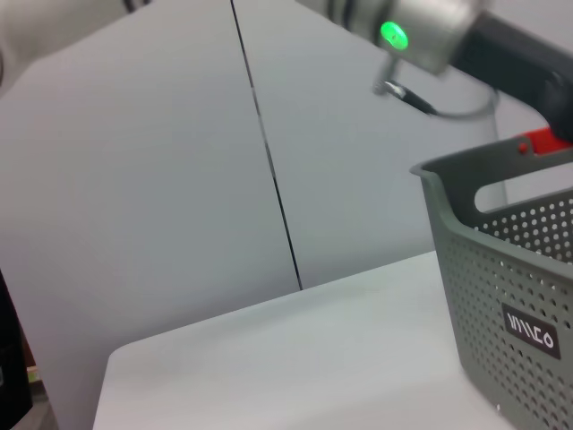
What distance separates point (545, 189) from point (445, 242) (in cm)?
42.0

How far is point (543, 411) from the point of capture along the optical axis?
35.3 cm

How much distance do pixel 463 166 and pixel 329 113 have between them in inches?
13.37

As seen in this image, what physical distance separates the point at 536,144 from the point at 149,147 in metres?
0.493

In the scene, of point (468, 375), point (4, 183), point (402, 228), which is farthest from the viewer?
point (402, 228)

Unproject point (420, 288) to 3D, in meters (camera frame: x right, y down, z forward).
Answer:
(0.166, 0.094, 0.706)

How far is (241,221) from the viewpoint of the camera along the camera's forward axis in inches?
31.69

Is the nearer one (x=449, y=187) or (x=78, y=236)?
(x=449, y=187)

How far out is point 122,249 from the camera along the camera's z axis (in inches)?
30.23

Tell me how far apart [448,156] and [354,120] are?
0.335m

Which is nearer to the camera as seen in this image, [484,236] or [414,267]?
[484,236]

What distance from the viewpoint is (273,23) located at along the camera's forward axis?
762mm

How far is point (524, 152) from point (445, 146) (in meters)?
0.334

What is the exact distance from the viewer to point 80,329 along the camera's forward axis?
772 mm

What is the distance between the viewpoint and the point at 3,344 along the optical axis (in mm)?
846

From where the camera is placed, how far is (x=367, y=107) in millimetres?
809

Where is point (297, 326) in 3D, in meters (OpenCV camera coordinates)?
(0.007, 0.137, 0.676)

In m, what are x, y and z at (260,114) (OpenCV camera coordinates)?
(-0.045, -0.148, 0.783)

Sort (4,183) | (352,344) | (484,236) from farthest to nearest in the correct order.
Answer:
1. (4,183)
2. (352,344)
3. (484,236)

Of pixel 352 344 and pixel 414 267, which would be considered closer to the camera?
pixel 352 344

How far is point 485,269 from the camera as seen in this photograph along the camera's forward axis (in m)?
0.377

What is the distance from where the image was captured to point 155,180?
76.4 centimetres

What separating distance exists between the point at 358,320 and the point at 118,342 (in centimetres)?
35.9
